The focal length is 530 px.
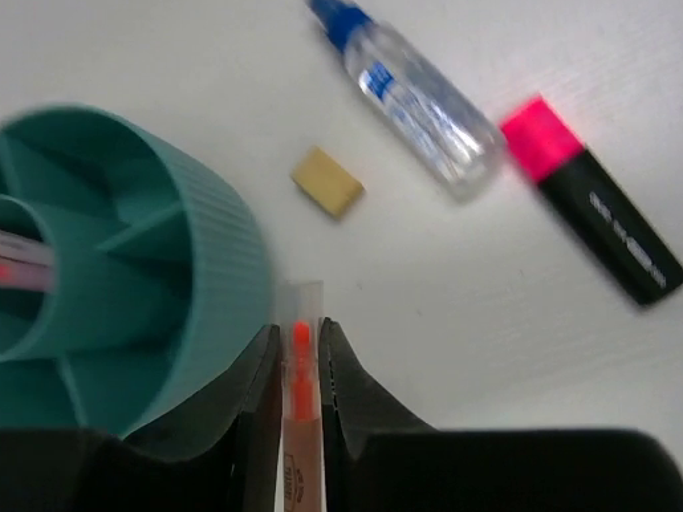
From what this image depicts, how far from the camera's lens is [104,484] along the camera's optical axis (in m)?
0.035

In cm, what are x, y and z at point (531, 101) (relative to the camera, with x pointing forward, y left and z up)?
(25.1, -8.9, 7.3)

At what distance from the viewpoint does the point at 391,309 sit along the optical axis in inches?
10.53

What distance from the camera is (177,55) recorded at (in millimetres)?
317

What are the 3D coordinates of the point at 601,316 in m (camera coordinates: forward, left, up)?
(0.243, -0.119, -0.028)

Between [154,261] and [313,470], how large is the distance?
0.415 ft

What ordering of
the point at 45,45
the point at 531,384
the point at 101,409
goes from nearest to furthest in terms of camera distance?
the point at 101,409 < the point at 531,384 < the point at 45,45

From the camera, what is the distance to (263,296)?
249 mm

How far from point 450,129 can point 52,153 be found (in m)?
0.182

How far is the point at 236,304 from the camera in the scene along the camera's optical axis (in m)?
0.215

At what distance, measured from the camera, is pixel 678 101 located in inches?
9.63

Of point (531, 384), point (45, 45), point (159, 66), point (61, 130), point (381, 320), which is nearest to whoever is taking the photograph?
point (61, 130)

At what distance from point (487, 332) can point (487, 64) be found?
0.441ft

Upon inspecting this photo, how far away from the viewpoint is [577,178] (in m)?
0.238

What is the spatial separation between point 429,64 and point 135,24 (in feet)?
0.641

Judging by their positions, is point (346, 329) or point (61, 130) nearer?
point (61, 130)

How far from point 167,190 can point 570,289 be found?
0.208 m

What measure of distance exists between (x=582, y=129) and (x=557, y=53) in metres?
0.040

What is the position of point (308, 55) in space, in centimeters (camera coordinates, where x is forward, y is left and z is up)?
(29.4, 1.9, 11.2)

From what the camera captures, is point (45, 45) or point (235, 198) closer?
point (235, 198)

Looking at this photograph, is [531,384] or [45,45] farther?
[45,45]

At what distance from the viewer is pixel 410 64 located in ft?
0.815

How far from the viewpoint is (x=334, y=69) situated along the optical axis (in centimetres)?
28.9
